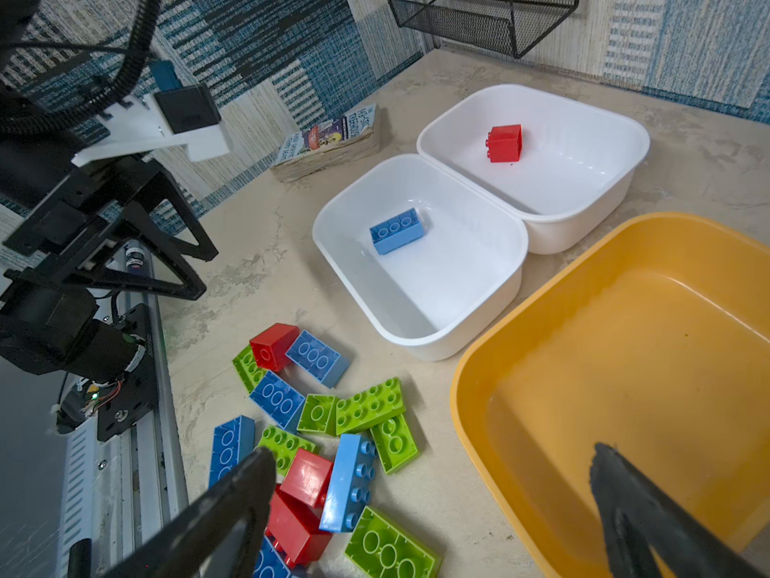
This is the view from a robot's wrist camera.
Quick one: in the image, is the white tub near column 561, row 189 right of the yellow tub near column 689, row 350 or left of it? Left.
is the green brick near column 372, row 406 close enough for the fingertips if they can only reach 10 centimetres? No.
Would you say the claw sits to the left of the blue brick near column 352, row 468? No.
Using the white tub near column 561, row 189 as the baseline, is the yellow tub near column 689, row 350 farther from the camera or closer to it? Closer.
